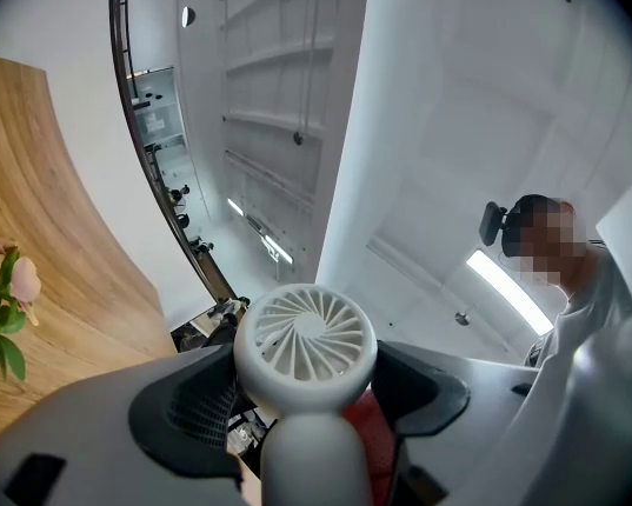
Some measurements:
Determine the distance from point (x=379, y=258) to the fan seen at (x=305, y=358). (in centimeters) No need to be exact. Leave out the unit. 329
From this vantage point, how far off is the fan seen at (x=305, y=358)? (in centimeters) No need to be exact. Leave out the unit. 6
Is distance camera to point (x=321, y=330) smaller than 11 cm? yes
